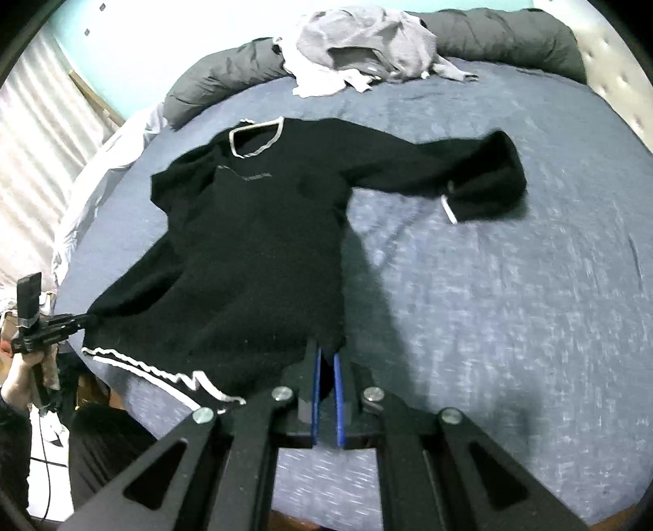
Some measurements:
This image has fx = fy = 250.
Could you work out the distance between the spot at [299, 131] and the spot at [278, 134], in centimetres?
5.8 centimetres
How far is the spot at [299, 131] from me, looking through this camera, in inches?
17.3 inches
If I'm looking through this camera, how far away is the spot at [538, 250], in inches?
8.4 inches
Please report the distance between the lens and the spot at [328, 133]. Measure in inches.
16.3 inches
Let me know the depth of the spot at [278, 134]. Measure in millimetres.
472 millimetres
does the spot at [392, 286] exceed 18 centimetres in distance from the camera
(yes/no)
yes
